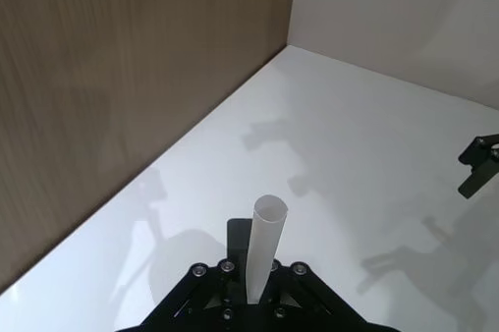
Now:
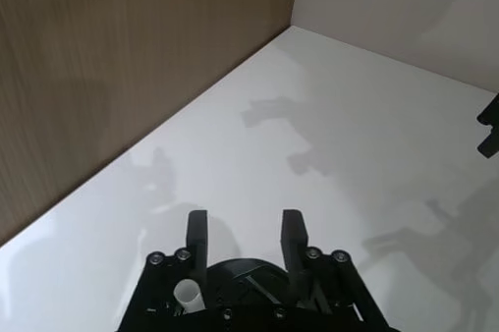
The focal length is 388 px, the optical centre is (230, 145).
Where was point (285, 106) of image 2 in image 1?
[284, 128]
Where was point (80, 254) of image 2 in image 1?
[93, 284]
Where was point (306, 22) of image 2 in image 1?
[303, 41]
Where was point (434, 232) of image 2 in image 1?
[431, 249]
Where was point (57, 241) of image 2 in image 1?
[71, 271]
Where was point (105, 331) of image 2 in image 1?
out of view
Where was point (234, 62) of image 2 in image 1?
[233, 85]
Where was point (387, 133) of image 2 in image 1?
[383, 151]
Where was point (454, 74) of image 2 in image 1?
[447, 88]
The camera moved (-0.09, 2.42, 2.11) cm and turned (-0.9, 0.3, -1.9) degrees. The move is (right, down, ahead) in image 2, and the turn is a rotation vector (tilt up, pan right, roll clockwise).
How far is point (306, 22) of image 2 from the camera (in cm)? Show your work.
In image 1: (303, 41)
Lens distortion: small
Without the rotation = (303, 41) rotated by (0.9, -0.3, 1.9) degrees = (305, 37)
Parallax in y = 37 - 22 = 15 px
Pixels from centre = 37 - 145 = -108 px
Depth = (focal length * move down - pixels from centre * move ahead) / parallax = (388 * 2.42 - (-108) * 2.11) / 15 = (938.96 - (-227.88)) / 15 = 1166.84 / 15 = 77.8 cm
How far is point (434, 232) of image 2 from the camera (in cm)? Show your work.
In image 1: (431, 249)
Lens distortion: small
Without the rotation = (431, 249) rotated by (0.9, -0.3, 1.9) degrees = (424, 249)
Parallax in y = 249 - 232 = 17 px
Pixels from centre = 249 - 145 = 104 px
Depth = (focal length * move down - pixels from centre * move ahead) / parallax = (388 * 2.42 - 104 * 2.11) / 17 = (938.96 - 219.44) / 17 = 719.52 / 17 = 42.3 cm
